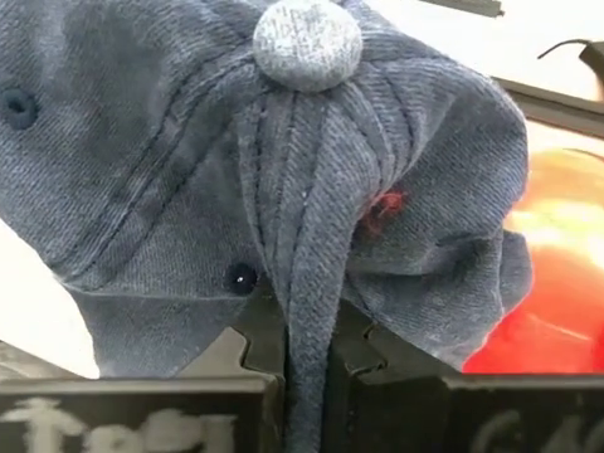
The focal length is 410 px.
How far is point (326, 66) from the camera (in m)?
0.076
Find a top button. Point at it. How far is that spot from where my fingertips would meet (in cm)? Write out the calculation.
Where the fingertips would meet: at (297, 296), depth ≈ 10.9 cm
Top button: at (307, 40), depth ≈ 7.6 cm
Ahead = object depth - fingertip depth = 7.6 - 10.9 = -3.3 cm
Right of the fingertips ≈ -0.1 cm
Down from the fingertips ≈ -5.3 cm
Total distance = sqrt(ahead^2 + right^2 + down^2) = sqrt((-3.3)^2 + (-0.1)^2 + (-5.3)^2) = 6.2 cm
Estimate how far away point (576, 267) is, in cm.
16.4
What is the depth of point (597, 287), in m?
0.160
